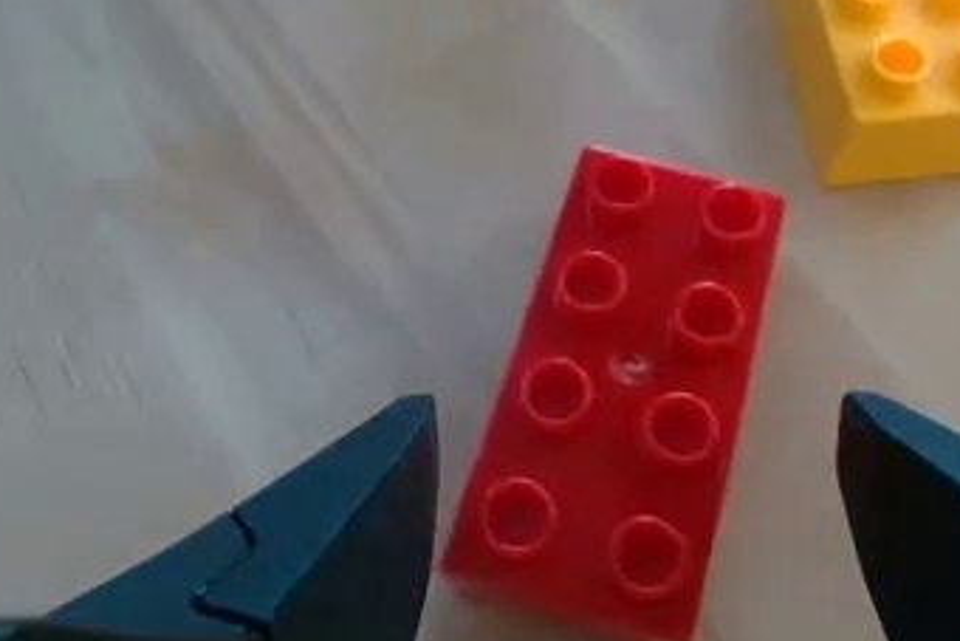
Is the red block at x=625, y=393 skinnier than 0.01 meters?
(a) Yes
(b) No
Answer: b
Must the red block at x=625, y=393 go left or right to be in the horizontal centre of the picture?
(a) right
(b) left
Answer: b
